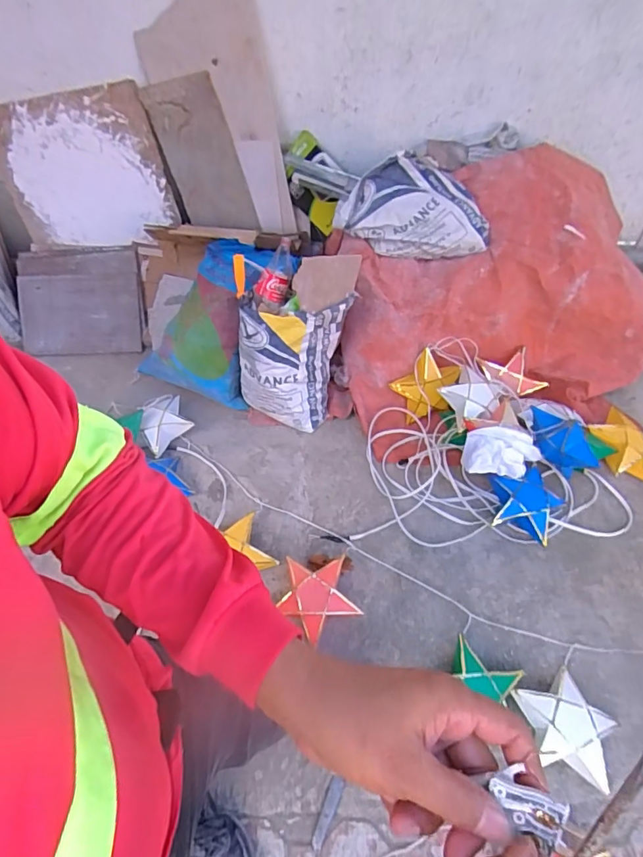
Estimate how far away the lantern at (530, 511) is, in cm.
152.8
